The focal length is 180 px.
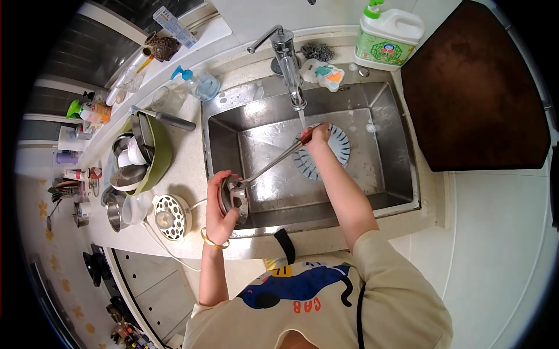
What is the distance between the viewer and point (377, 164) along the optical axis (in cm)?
62.2

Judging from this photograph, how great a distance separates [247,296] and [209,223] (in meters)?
0.140

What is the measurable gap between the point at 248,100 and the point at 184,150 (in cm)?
26.1

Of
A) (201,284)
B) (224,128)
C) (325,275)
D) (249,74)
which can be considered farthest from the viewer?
(224,128)

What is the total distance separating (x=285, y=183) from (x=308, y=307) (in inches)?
19.30

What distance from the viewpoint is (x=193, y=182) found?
502 millimetres

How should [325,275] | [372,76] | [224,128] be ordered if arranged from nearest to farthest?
[325,275], [372,76], [224,128]

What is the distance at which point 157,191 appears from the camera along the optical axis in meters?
0.553

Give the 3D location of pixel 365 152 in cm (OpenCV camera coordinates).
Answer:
(28.4, -13.1, 63.7)

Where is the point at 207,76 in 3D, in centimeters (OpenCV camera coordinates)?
(-26.1, -34.6, 44.4)

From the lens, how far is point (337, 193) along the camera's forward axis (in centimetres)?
35.7

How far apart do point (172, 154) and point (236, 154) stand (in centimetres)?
24.9

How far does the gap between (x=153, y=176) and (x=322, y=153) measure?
0.509 metres

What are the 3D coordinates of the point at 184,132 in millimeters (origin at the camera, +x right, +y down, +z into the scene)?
(-355, -182, 504)

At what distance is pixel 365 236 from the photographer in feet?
0.871

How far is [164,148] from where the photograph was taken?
0.436 m

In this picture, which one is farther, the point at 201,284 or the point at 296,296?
the point at 201,284

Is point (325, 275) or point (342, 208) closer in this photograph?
point (325, 275)

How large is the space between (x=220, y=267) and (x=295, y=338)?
22.6 centimetres

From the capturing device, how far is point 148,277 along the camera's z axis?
119.3 cm

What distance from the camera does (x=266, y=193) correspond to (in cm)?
69.3

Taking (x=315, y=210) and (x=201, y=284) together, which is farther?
(x=315, y=210)

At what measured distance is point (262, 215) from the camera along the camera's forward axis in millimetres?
707
